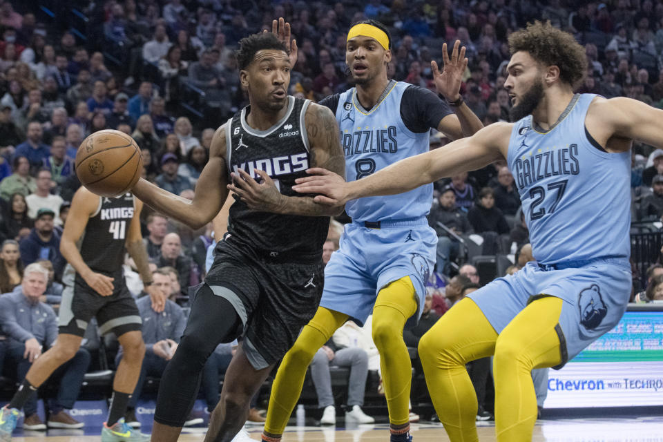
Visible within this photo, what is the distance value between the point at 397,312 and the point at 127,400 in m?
3.14

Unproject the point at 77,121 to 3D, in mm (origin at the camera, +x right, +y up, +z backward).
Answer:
(-3740, 1456, -12570)

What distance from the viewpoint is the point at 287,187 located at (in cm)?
434

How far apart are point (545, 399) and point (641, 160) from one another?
25.2 ft

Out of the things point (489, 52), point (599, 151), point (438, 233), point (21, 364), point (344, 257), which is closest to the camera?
point (599, 151)

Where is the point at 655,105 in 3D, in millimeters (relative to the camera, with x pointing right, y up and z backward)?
(6554, 2343, -17328)

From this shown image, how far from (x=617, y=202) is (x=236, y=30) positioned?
1397 cm

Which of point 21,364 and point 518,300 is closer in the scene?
point 518,300

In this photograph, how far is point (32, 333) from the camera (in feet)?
26.7

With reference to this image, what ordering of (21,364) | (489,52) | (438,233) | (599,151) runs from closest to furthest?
(599,151) → (21,364) → (438,233) → (489,52)

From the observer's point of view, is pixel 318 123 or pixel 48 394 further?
pixel 48 394

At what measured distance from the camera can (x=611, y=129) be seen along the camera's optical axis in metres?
3.76

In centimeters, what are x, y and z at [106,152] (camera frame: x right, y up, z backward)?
(-110, 33, -418)

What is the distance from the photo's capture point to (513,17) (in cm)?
2000

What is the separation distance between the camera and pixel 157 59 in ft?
49.9

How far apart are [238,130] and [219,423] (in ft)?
4.93

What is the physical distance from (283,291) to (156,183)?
7533mm

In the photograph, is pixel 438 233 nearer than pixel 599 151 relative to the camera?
No

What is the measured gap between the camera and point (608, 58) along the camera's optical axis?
1902 cm

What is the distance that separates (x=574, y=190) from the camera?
3.79 m

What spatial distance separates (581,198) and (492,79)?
1476 cm

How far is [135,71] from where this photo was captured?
49.1 feet

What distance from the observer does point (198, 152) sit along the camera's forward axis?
12.5m
